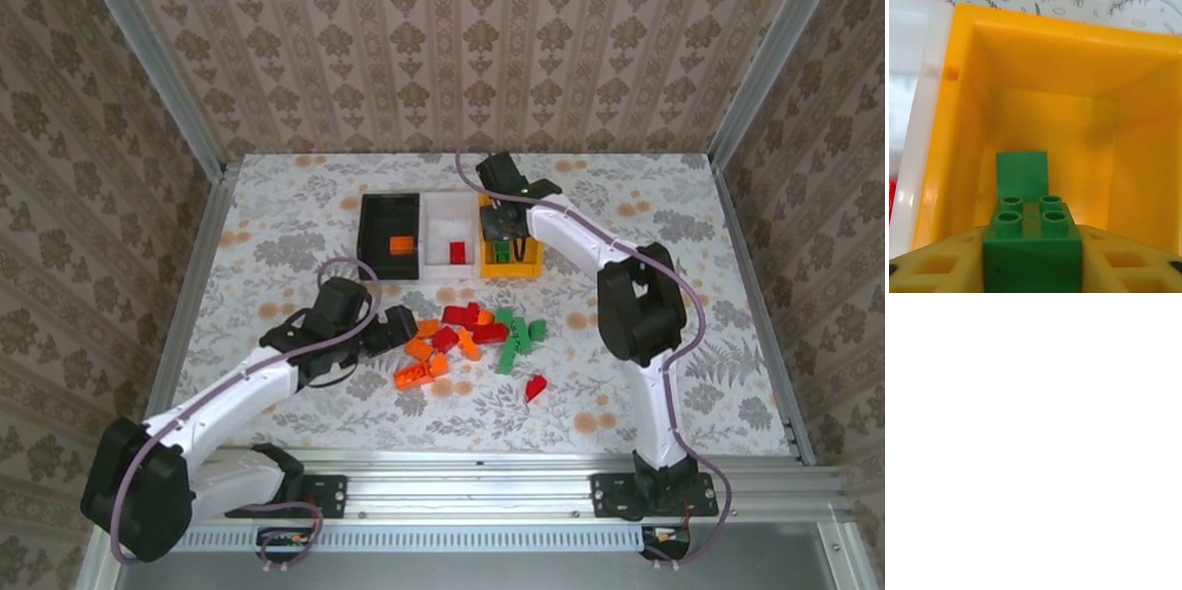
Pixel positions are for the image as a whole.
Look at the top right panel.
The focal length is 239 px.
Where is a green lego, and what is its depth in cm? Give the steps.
Pixel: (1033, 245)
Edge pixels: (984, 244), (1080, 244)
Size in pixels = 1080 - 984 = 96 px
Actual size ≈ 3.0 cm
Depth = focal length × actual size / size in pixels = 239 × 3.0 / 96 = 7.5 cm
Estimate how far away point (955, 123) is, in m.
0.11
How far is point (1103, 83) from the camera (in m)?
0.16
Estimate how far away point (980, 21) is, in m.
0.11
